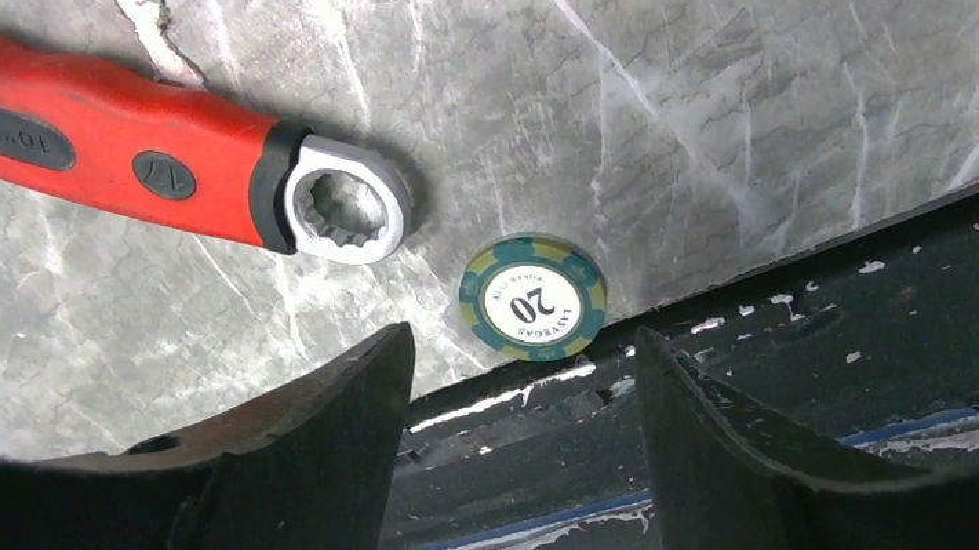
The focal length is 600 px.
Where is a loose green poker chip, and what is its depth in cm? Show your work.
Pixel: (532, 297)
Edge pixels: (458, 297), (606, 297)
Apparent size = 606 - 458 = 148 px
Actual size ~ 4.1 cm
Depth = focal length * actual size / apparent size = 600 * 4.1 / 148 = 16.6 cm
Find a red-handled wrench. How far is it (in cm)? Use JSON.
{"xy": [141, 163], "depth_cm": 13.4}
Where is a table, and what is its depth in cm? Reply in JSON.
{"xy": [737, 59], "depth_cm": 12.3}
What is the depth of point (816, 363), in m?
0.166
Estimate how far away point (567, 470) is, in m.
0.205
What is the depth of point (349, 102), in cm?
13.7
